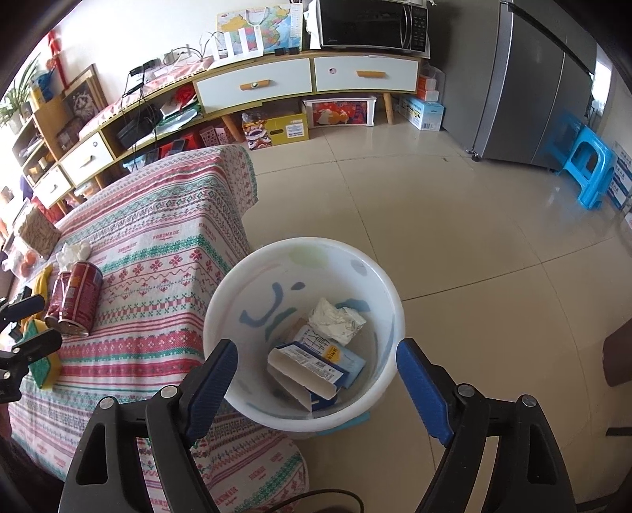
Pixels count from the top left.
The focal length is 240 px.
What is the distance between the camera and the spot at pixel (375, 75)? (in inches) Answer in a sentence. The camera is separated from the spot at pixel (375, 75) by 29.8 in.
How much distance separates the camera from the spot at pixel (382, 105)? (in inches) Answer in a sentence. The spot at pixel (382, 105) has a depth from the camera of 38.3 in.
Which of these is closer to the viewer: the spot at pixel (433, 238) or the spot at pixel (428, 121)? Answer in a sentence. Depth-wise, of the spot at pixel (433, 238) and the spot at pixel (428, 121), the nearer is the spot at pixel (433, 238).
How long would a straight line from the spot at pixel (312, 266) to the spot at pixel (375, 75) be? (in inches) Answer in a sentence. As the crow flies, the spot at pixel (312, 266) to the spot at pixel (375, 75) is 40.1 in.
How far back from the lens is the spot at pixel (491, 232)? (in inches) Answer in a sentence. The estimated depth of the spot at pixel (491, 232) from the camera is 25.1 in.
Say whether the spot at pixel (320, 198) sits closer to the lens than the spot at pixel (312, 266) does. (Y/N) N
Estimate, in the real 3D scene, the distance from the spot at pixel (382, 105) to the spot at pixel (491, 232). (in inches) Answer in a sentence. The spot at pixel (382, 105) and the spot at pixel (491, 232) are 33.0 in apart.
